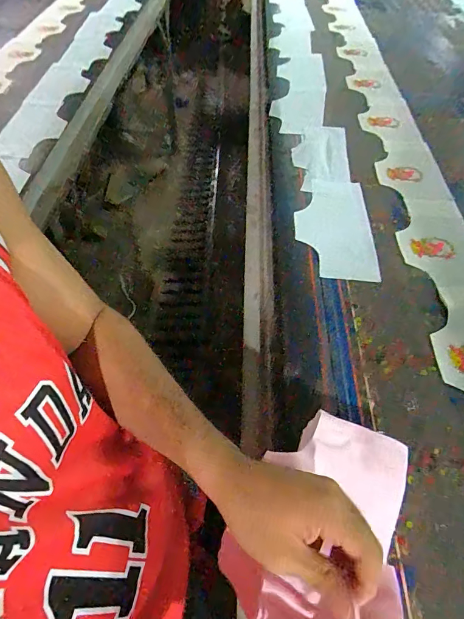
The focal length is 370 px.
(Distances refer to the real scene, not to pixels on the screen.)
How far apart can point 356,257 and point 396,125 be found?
553 millimetres

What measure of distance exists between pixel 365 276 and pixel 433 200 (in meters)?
0.275

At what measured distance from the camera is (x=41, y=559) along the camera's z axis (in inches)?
9.09

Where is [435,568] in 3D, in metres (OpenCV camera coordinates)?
(0.235, 0.300, 0.414)

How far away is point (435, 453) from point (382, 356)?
0.157m

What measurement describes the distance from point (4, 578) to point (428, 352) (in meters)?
0.602

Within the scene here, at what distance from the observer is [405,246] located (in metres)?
0.746

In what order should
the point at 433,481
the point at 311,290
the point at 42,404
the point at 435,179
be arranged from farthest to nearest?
the point at 435,179
the point at 311,290
the point at 433,481
the point at 42,404

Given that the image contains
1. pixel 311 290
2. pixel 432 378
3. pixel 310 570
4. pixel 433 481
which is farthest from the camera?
pixel 311 290

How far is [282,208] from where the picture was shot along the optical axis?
836 millimetres

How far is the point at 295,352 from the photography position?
60.2cm

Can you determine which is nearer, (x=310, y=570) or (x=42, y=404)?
(x=42, y=404)

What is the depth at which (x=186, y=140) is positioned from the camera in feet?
7.887

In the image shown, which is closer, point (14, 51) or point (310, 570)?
point (310, 570)

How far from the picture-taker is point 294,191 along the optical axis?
2.832 ft

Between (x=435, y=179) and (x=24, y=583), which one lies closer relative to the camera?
(x=24, y=583)

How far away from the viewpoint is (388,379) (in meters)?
0.562

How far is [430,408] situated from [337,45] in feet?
4.817

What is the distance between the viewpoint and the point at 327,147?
974 mm

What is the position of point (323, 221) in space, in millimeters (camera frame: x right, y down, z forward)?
(194, -184, 806)

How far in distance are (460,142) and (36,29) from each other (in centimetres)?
149.8

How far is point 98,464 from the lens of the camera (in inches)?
11.96

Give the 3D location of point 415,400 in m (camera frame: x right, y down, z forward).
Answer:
(0.270, 0.135, 0.544)
